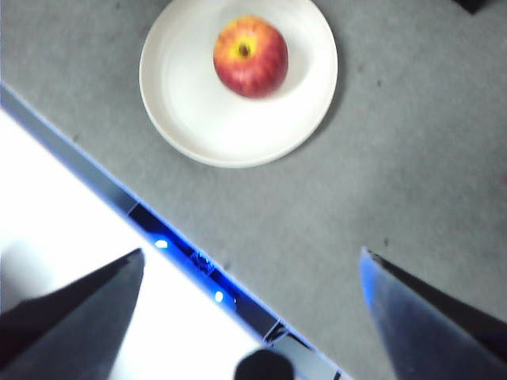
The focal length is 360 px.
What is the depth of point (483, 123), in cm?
35.6
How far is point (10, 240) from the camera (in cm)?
38.4
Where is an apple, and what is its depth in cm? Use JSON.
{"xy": [250, 55], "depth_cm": 31.9}
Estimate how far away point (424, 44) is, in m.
0.368
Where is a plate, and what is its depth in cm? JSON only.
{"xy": [223, 128], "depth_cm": 37.5}
